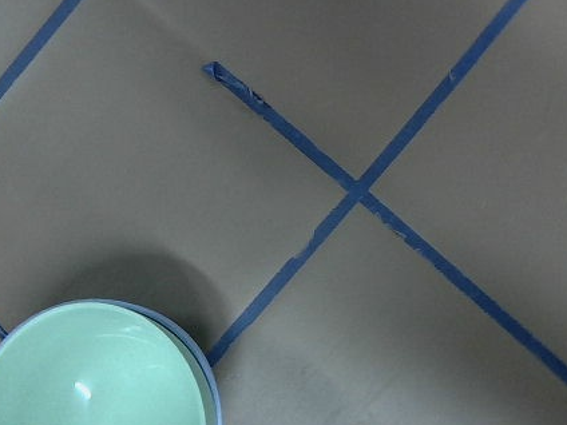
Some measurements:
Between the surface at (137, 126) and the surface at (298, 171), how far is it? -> About 4.5 inches
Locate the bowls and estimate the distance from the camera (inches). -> (91, 424), 16.6 inches
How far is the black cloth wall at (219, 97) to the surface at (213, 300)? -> Not in frame
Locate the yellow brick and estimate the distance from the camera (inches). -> Not visible
